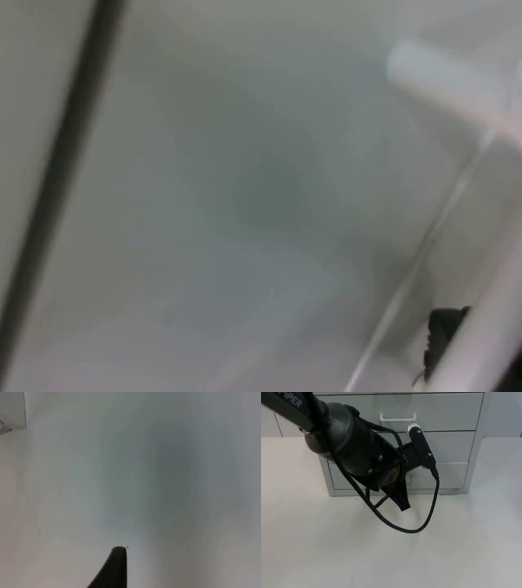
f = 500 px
(1) For this image, determine the depth of the spot at (476, 370). (in centimeters) Tell me briefly.
Solution: The camera is 8.8 centimeters from the spot at (476, 370).
(2) Compute the depth of the spot at (503, 368) in camera coordinates. (in centimeters) Tell me briefly.
Solution: Around 8.8 centimeters.
